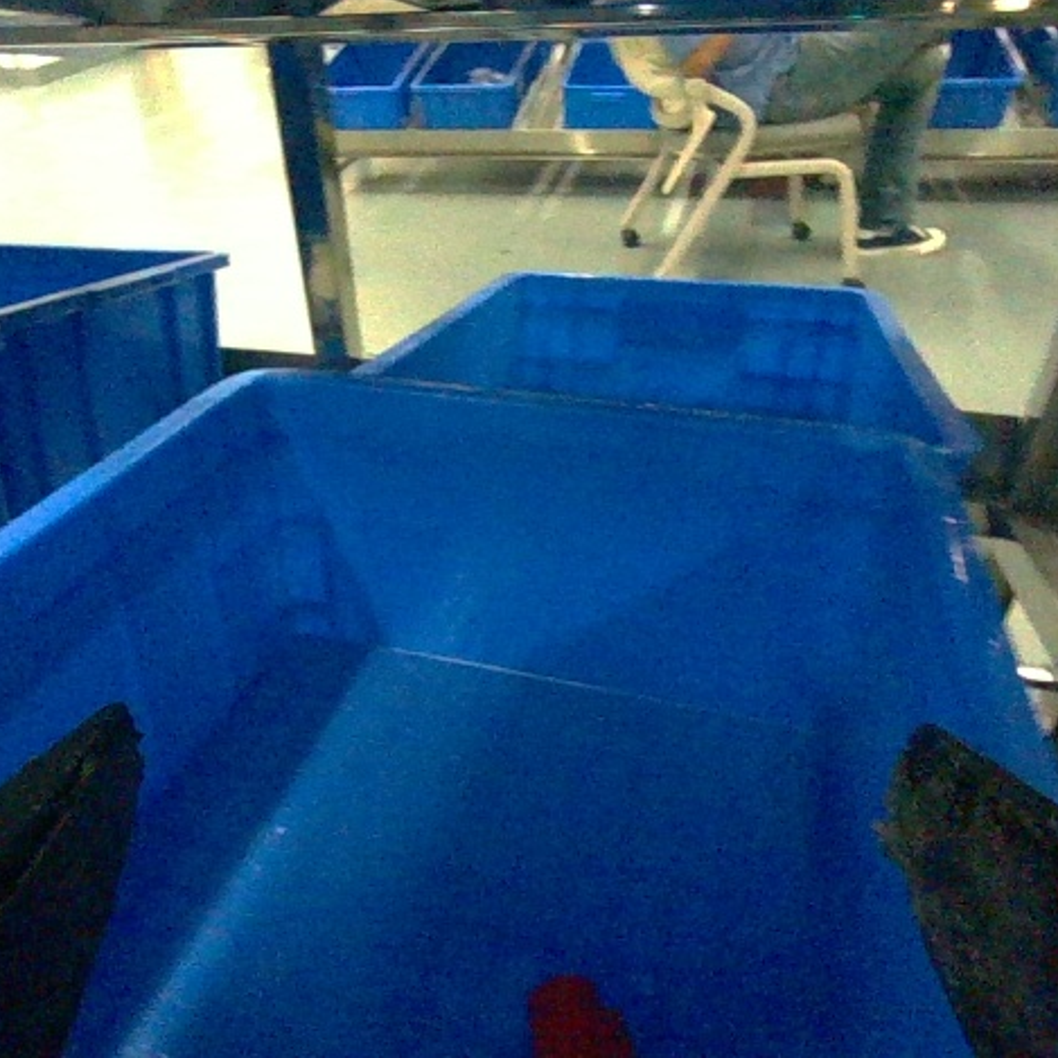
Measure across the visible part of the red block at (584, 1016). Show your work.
Real size ≈ 3.3 cm
Endpoints: (529, 1016), (621, 1016)
Size in the image = 621 - 529 = 92 px
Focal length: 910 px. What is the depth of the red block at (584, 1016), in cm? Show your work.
Distance from the camera = focal length · real size / size in the image = 910 · 3.3 / 92 = 32.6 cm
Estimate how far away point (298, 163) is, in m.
0.83
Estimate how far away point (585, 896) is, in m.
0.38
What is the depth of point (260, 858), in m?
0.40
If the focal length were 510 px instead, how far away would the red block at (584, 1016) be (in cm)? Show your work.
Distance from the camera = focal length · real size / size in the image = 510 · 3.3 / 92 = 18.3 cm
